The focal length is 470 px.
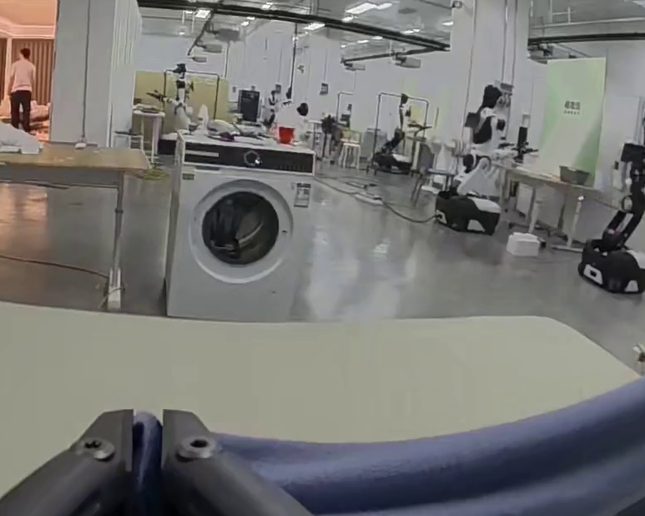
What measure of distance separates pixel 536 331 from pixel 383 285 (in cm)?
193.8

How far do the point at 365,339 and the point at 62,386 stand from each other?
645mm

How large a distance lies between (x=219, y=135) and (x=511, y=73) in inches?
254.71

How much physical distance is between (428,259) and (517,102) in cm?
450.9

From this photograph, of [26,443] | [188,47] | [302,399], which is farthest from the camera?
[188,47]

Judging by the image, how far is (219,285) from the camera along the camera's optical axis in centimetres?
214.8

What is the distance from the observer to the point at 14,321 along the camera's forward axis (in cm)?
79.0

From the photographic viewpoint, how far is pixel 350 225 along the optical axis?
15.431 feet

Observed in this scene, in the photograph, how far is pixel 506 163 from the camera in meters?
5.274

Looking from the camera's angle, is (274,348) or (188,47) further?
(188,47)

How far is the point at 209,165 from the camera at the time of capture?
1948mm

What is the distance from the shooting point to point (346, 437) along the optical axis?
72.4 centimetres

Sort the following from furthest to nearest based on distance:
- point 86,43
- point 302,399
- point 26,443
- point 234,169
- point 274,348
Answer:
point 86,43
point 234,169
point 274,348
point 302,399
point 26,443

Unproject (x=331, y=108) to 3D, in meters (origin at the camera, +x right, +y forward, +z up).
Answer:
(0.250, 8.157, 2.571)

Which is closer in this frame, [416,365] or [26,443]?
[26,443]

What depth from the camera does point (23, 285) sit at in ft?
6.791

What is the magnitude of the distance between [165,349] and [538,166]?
5.857 metres

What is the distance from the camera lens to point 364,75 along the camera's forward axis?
8.163 metres

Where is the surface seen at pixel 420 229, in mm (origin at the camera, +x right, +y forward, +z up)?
(1054, 5097, 285)

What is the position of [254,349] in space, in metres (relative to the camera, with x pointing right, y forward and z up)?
(-0.130, 0.934, -0.182)

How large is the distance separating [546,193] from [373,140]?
130.27 inches

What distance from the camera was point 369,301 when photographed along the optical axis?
290.7 centimetres

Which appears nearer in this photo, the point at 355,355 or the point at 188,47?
the point at 355,355
